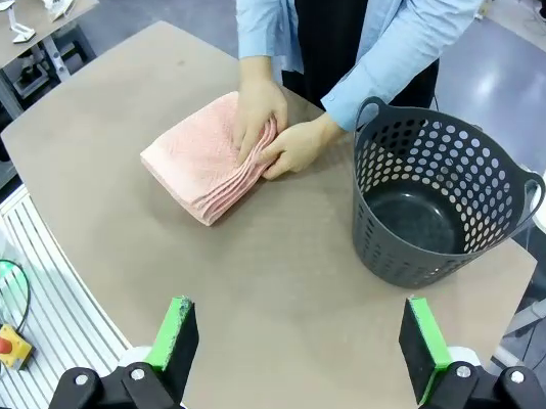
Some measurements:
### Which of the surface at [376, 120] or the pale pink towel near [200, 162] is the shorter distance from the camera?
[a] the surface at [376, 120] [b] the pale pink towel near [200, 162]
a

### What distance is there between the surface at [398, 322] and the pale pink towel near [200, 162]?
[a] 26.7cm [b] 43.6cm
b

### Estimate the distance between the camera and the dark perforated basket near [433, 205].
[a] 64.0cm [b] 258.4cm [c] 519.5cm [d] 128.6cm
a

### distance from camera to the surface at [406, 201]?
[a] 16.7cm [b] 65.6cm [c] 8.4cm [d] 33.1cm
b

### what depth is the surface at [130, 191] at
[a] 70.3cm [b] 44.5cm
a

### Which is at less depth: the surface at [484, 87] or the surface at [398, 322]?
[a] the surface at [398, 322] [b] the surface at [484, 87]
a

